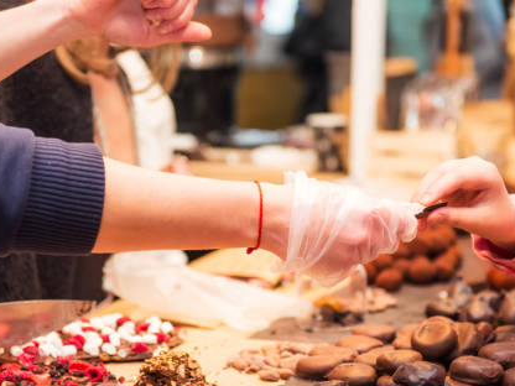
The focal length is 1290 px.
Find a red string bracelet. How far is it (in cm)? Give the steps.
Location: (259, 222)
Opposite edges: (254, 251), (259, 183)
Span in the image = sqrt((259 - 254)^2 + (251 - 183)^2) = 68 px
True span ≈ 5.8 cm
Depth = focal length * true span / span in the image = 1290 * 5.8 / 68 = 110.0 cm
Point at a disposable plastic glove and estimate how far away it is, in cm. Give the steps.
Location: (341, 228)
Opposite edges: (289, 231), (416, 223)
Span in the image = sqrt((416 - 289)^2 + (231 - 223)^2) = 127 px
True span ≈ 10.9 cm
Depth = focal length * true span / span in the image = 1290 * 10.9 / 127 = 110.7 cm
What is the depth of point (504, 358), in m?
1.184
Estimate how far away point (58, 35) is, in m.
1.263
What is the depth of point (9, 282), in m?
1.411
